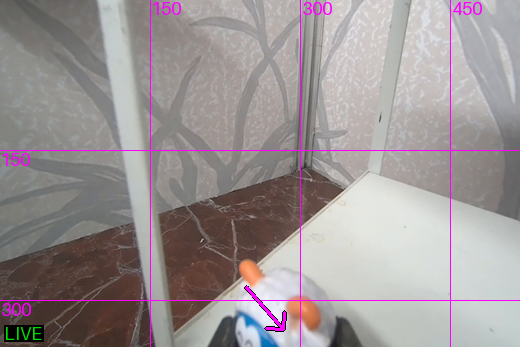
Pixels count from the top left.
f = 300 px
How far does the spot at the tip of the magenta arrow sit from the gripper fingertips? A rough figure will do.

2 cm

